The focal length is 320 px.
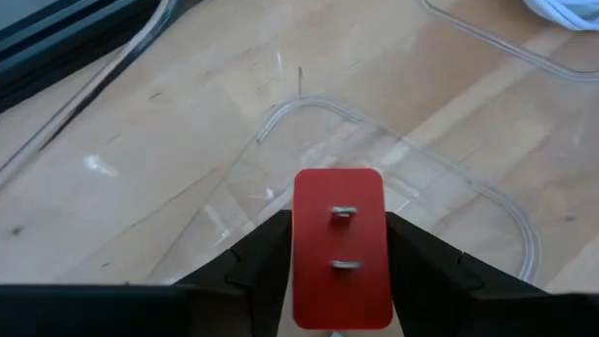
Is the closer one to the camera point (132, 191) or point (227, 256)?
point (227, 256)

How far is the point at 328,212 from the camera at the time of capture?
92 millimetres

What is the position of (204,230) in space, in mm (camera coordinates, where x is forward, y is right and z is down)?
(151, -45, 29)

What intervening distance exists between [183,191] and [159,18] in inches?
4.36

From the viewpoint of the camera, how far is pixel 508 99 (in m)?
0.170

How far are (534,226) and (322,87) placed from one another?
0.126 metres

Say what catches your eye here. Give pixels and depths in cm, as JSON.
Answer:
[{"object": "red plug block", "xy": [342, 246], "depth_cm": 8.9}]

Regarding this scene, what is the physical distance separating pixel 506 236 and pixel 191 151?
160 mm

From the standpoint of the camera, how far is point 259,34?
186 mm

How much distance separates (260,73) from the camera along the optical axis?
178 millimetres

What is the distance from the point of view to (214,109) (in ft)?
0.562

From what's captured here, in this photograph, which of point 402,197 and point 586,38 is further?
point 586,38

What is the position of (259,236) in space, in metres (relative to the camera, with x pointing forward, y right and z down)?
(0.083, -0.010, 0.018)

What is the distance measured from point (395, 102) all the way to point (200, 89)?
0.350ft

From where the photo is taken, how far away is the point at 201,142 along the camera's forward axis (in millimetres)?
166

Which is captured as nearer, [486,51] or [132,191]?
[132,191]

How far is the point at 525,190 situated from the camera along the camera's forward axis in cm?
15.3

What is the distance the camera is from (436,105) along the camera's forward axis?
0.169 metres
